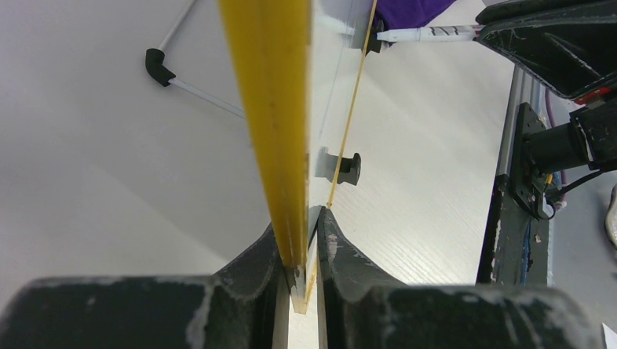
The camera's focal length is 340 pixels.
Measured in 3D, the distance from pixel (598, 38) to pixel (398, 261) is 209 millimeters.
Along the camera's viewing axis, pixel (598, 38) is 203 millimeters out.
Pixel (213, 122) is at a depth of 234 millimeters.
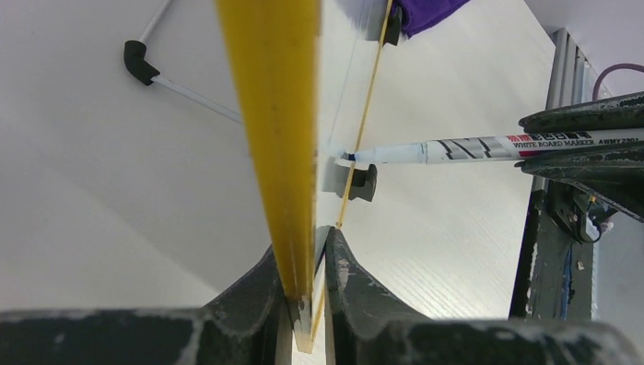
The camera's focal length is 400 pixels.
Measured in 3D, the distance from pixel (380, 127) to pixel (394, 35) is 96 millimeters.
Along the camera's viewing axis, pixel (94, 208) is 187 millimeters out.
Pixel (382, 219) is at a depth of 297 millimeters.
